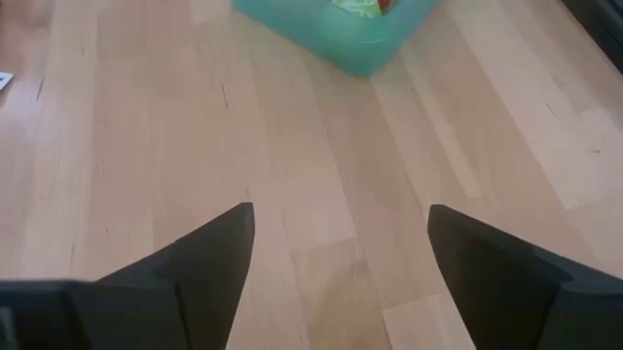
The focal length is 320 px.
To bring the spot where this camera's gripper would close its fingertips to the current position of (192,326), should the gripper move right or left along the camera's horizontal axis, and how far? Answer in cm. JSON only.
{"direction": "left", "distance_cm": 3.5}

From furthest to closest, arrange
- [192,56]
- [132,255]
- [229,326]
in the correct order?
[192,56], [132,255], [229,326]

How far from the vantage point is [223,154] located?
24.7 cm

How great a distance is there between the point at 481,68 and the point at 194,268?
282 mm

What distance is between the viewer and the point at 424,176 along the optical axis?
23.0 centimetres

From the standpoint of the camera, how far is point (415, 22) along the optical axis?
0.865 ft

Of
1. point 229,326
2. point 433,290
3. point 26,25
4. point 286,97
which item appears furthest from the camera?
point 26,25

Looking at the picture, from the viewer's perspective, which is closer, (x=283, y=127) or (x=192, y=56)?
(x=283, y=127)

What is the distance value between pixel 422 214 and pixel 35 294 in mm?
214

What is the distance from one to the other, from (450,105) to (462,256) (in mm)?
197

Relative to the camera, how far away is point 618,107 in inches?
9.52

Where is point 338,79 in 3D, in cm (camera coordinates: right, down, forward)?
(2.4, -7.9, 27.0)

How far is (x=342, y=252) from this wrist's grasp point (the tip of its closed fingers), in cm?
10.9

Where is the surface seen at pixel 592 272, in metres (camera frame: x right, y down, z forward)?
(0.056, 0.020, 0.063)

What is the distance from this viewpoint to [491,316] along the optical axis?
0.075 metres

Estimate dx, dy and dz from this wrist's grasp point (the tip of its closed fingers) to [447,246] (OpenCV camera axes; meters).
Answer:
(0.030, 0.004, -0.016)

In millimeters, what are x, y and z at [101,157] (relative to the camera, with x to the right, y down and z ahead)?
(-168, -11, 252)

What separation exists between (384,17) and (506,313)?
0.196m

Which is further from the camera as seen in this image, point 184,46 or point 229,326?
point 184,46

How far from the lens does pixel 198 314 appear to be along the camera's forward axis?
68 mm

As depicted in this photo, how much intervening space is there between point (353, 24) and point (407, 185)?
0.121 m

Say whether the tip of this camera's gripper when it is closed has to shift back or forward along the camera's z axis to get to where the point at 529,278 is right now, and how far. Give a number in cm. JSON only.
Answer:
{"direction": "back", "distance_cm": 4.6}

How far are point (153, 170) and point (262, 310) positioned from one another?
136 mm

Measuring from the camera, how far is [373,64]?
0.255 metres

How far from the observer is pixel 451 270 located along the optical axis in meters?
0.092

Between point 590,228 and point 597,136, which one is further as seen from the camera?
point 597,136

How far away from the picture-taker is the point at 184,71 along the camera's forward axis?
0.282 meters
